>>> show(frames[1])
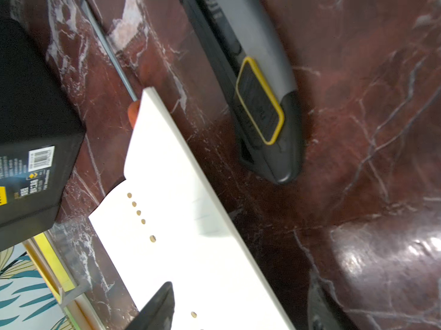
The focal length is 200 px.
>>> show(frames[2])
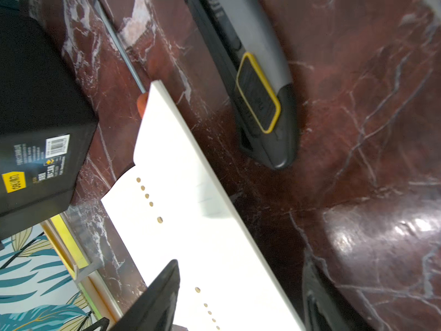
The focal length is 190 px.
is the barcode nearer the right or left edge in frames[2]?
left
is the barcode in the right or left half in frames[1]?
left
